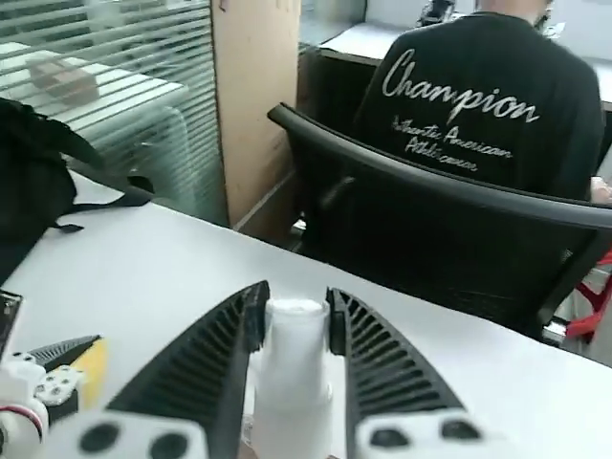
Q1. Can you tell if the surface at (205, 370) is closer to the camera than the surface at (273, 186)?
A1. yes

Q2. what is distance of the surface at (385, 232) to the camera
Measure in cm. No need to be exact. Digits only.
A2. 65

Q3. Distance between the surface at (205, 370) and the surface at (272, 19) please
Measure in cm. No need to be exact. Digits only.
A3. 108

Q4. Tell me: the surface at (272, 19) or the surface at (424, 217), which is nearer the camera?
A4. surface at (424, 217)

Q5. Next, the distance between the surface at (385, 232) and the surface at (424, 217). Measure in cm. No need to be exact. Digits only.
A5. 8

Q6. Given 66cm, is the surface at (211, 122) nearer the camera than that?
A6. no

